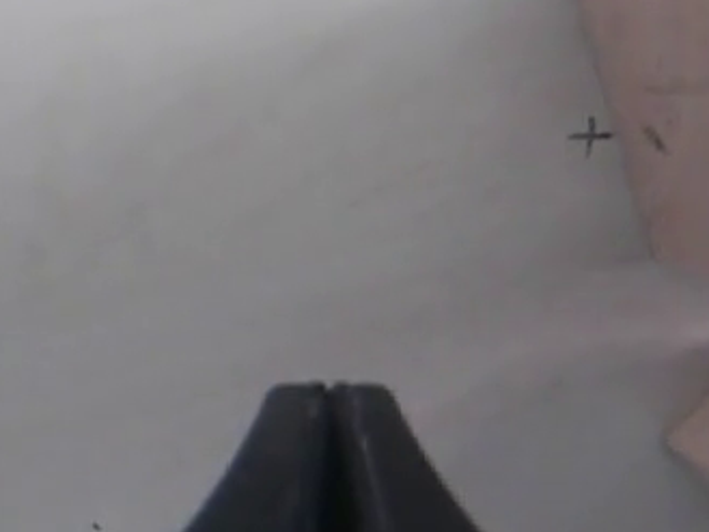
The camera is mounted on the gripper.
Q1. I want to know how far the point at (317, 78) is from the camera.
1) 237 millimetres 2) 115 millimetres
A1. 1

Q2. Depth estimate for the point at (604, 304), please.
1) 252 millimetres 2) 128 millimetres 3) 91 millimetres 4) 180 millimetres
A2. 1

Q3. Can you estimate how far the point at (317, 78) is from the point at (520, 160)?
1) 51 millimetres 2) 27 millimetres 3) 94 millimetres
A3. 1

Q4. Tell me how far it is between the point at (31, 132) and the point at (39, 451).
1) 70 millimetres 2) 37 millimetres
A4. 1

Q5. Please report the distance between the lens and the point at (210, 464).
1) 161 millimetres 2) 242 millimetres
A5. 2

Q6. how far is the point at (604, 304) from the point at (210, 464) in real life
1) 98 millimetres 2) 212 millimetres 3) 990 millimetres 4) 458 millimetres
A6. 1

